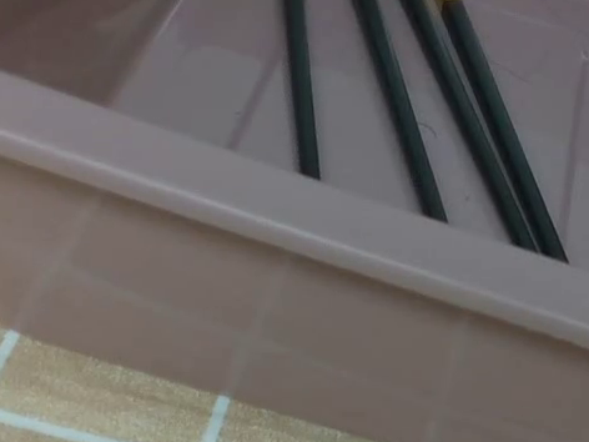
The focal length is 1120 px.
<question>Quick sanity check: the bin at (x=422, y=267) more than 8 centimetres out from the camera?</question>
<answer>Yes</answer>
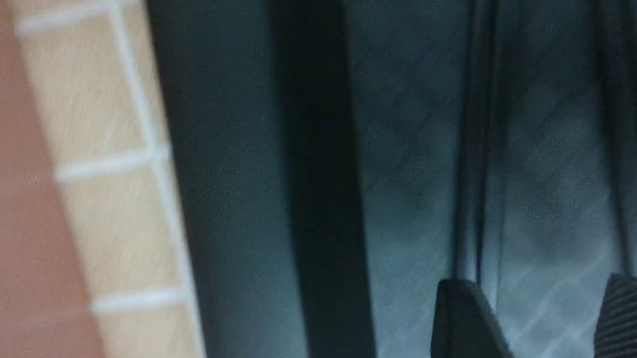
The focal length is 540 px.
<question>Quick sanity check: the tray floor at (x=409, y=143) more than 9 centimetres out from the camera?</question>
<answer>Yes</answer>
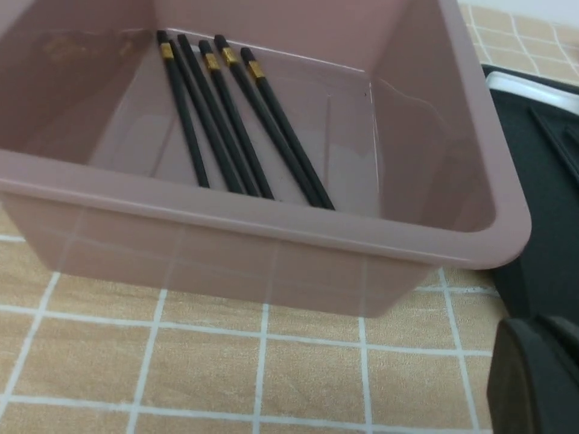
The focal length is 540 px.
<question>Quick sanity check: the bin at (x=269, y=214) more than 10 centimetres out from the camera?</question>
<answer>Yes</answer>
